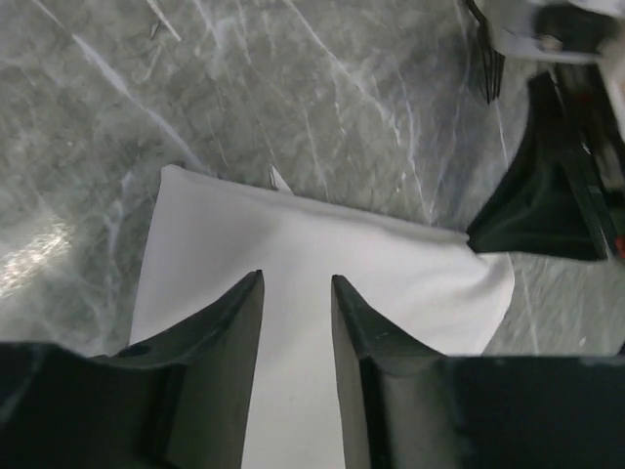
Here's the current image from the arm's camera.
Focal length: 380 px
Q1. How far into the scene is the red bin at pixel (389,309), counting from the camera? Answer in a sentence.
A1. There isn't a red bin in this view.

